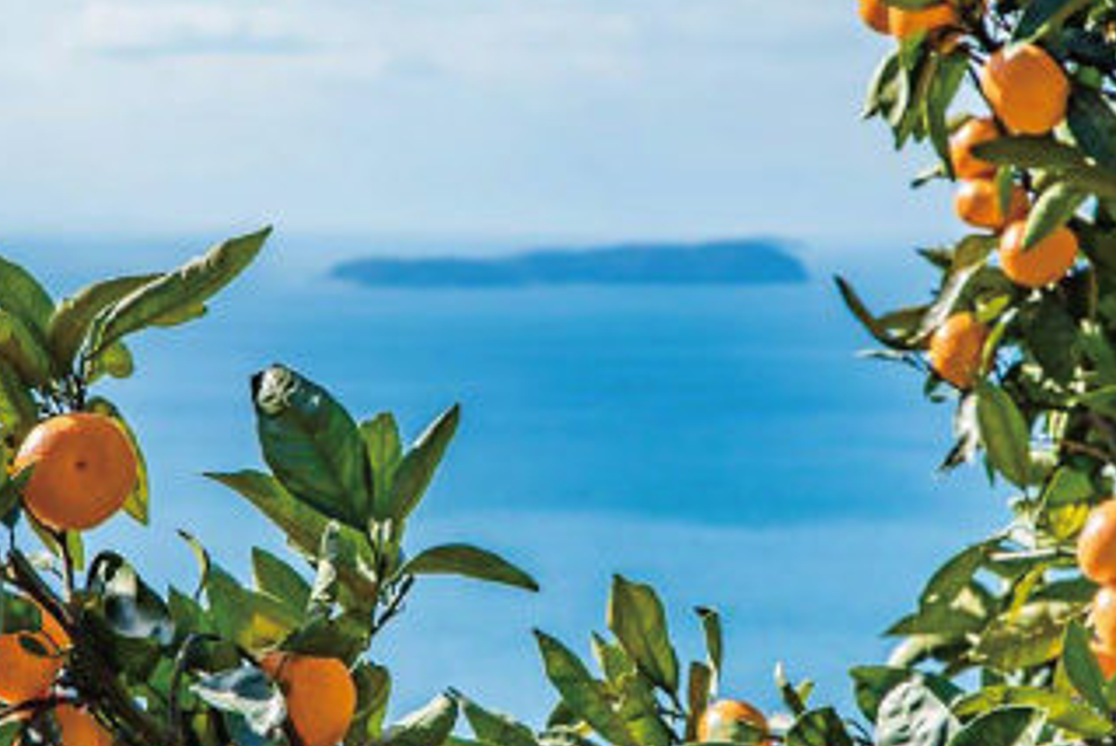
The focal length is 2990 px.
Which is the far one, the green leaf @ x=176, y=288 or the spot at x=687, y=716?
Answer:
The spot at x=687, y=716
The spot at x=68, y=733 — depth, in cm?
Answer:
159.0 centimetres
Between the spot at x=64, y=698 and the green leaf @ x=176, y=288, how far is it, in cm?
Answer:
22.2 centimetres
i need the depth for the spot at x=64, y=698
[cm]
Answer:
155.9 centimetres
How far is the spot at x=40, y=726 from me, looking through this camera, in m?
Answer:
1.581 metres
